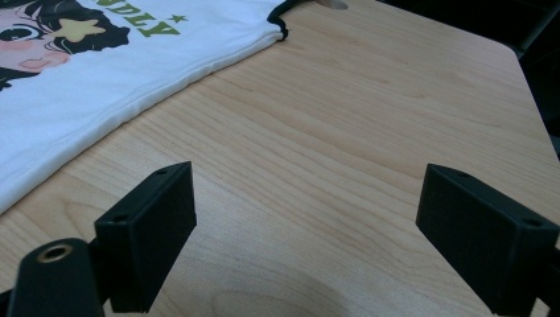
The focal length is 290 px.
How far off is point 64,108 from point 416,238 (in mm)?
200

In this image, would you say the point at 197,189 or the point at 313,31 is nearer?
the point at 197,189

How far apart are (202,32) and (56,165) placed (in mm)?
168

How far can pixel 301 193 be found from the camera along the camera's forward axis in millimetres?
150

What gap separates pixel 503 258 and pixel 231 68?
205 mm

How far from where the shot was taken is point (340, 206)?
0.489 feet

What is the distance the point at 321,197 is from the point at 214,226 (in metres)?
0.06

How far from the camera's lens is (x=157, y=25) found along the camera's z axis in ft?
0.80

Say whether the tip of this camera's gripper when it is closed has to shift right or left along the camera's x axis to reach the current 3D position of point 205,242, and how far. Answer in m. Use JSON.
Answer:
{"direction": "left", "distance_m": 0.040}

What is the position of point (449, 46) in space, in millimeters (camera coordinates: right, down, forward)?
(210, -137, 351)

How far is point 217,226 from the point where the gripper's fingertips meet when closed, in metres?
0.05

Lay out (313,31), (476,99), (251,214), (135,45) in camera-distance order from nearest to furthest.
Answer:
1. (251,214)
2. (135,45)
3. (476,99)
4. (313,31)

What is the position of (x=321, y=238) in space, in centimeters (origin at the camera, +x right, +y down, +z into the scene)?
(2.0, 3.7, 13.4)

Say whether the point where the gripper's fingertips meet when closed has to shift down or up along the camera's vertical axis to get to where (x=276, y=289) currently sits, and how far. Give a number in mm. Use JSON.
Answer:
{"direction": "down", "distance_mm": 46}

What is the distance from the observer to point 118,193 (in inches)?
5.14

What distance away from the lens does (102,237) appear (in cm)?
6.1

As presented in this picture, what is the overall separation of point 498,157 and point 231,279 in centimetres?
20.6

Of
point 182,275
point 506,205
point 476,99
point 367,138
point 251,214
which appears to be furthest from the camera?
point 476,99

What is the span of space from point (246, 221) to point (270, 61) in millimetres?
156

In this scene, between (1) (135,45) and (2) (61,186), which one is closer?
(2) (61,186)

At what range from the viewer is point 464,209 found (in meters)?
0.08

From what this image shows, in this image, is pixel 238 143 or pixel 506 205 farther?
pixel 238 143

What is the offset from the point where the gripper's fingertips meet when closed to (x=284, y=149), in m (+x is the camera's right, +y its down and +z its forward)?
(-0.006, -0.011, 0.059)

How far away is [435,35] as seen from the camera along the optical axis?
1.225ft

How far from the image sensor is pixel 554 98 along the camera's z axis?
0.99 meters

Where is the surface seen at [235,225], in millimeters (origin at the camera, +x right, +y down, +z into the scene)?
(-20, 31, 131)

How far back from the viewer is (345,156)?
0.580 feet
